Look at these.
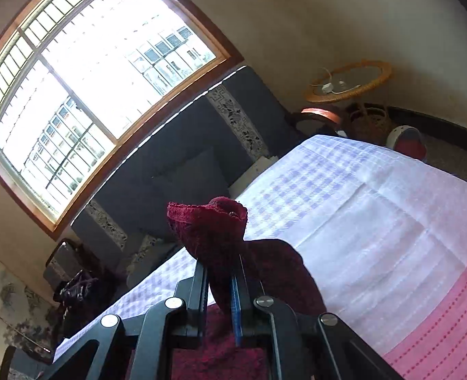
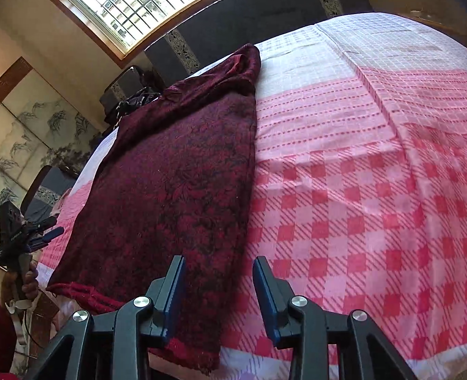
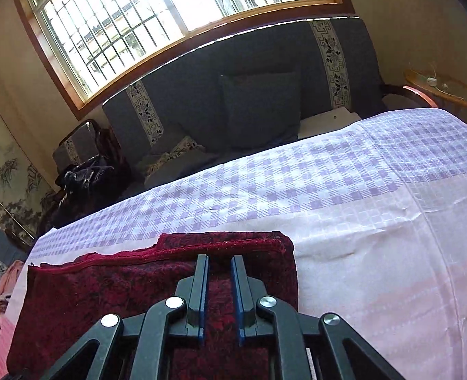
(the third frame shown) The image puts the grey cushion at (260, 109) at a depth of 879 mm.
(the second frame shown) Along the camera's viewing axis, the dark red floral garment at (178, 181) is 217 mm out.
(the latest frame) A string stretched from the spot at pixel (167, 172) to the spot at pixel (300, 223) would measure 865 mm.
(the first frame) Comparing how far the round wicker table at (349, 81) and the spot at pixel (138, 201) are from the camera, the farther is the spot at pixel (138, 201).
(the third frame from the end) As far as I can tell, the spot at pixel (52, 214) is 1326 mm from the camera.
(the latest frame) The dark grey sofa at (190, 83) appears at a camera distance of 940 mm.
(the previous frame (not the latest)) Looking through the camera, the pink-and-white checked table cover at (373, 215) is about 118 mm away.
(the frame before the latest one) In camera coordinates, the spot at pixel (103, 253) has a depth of 217 mm.
